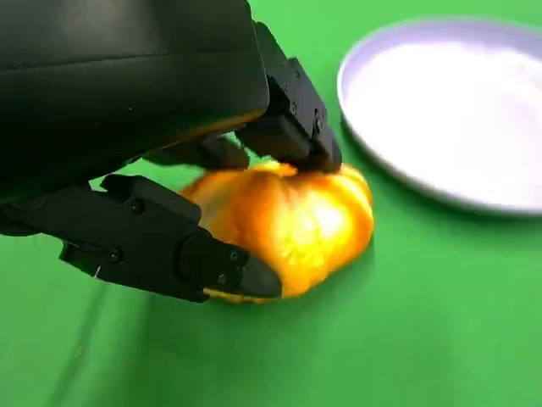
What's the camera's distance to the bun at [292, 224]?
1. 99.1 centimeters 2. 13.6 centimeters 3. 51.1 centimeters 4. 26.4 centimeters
2
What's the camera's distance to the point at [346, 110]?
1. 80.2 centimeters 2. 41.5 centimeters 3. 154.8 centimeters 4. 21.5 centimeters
4
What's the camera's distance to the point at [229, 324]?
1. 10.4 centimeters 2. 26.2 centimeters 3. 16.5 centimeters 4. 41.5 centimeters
3
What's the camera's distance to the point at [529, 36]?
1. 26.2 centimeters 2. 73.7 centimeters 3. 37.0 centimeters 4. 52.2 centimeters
1
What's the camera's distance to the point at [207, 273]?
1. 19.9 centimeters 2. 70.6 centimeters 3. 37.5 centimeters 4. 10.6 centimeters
4
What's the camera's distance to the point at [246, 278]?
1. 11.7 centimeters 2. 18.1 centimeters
1
